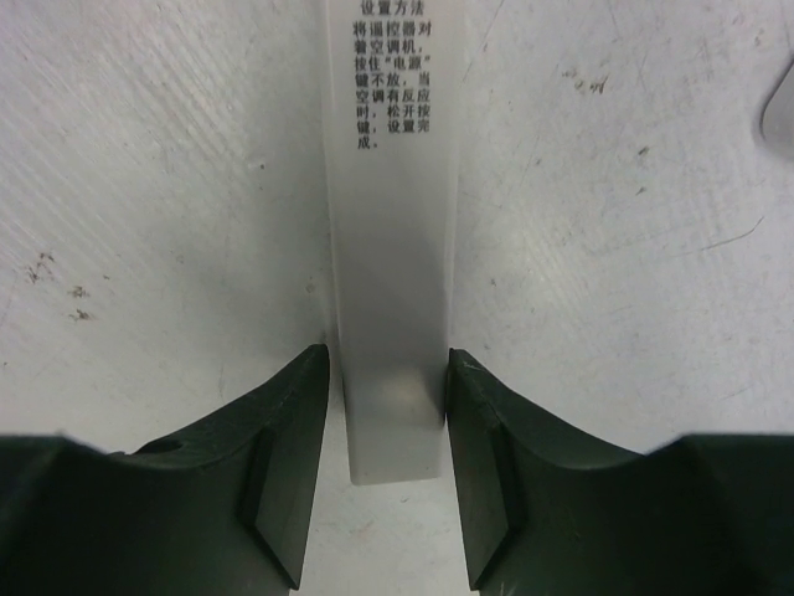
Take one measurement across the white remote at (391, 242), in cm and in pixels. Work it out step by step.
True size: about 2.8 cm
Edge pixels: (331, 241), (451, 243)
Size in pixels = sqrt((451 - 331)^2 + (243 - 241)^2) = 120 px
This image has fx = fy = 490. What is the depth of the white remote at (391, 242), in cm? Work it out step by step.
Depth = focal length * true size / size in pixels = 490 * 2.8 / 120 = 11.4 cm
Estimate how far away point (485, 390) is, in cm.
10.4
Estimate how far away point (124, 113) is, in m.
0.114
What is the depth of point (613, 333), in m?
0.162
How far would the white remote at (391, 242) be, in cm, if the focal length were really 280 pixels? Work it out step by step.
Depth = focal length * true size / size in pixels = 280 * 2.8 / 120 = 6.5 cm
